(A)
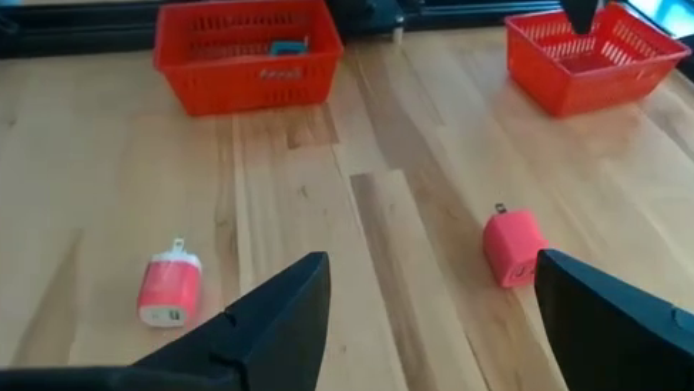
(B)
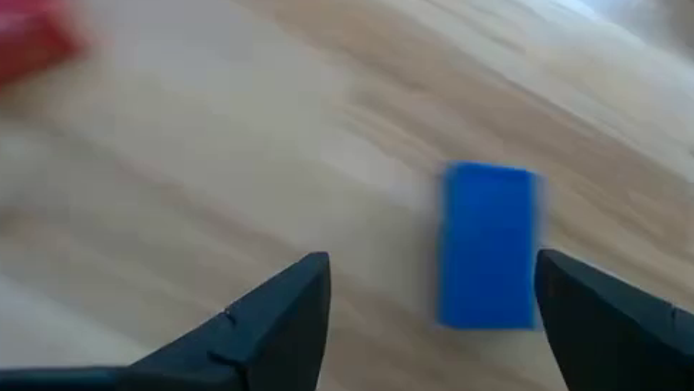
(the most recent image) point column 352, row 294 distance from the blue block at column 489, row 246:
6 centimeters
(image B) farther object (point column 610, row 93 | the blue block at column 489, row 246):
point column 610, row 93
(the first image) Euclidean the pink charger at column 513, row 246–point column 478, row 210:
7 centimeters
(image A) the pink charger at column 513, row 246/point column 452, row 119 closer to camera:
the pink charger at column 513, row 246
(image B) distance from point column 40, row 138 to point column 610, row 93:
24 centimeters
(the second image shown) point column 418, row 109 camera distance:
20 centimeters
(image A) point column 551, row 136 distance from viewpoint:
41 centimeters
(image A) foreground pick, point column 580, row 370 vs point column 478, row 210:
point column 580, row 370
